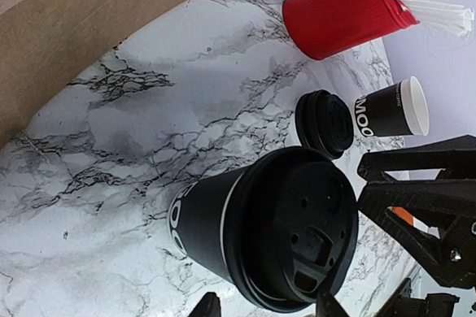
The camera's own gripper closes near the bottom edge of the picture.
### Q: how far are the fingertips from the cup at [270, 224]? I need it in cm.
Around 3.2 centimeters, I'd say.

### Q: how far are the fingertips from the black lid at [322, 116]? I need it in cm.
Around 24.4 centimeters, I'd say.

